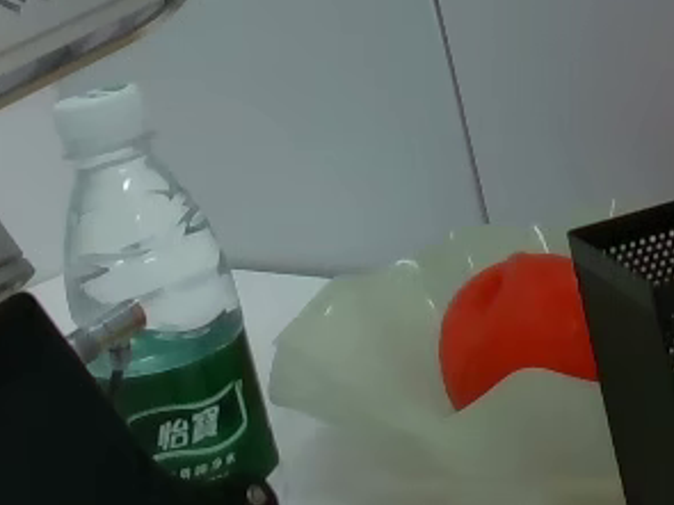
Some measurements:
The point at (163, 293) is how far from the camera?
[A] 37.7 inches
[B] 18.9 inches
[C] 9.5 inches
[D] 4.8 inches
[B] 18.9 inches
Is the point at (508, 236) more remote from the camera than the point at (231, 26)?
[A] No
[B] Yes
[A] No
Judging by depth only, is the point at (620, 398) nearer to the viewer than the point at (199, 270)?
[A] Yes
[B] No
[A] Yes
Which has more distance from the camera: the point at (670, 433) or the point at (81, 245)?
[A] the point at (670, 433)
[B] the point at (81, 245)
[B] the point at (81, 245)
